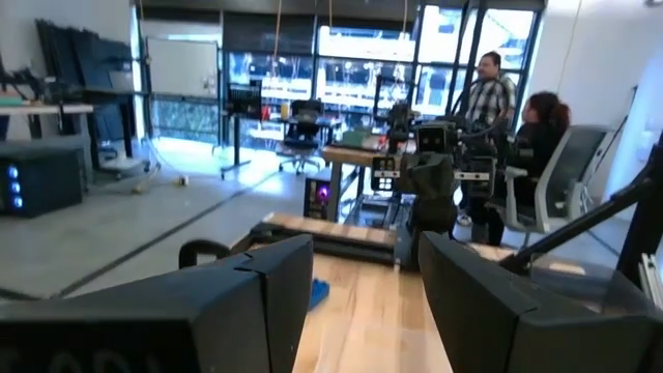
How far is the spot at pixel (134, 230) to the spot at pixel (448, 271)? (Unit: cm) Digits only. 299
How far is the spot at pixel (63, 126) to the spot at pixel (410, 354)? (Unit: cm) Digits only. 394
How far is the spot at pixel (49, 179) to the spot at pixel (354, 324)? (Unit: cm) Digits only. 330
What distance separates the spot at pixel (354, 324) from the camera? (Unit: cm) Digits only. 51
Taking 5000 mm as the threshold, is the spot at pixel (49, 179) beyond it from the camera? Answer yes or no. no
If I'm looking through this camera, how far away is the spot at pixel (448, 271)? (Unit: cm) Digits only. 8
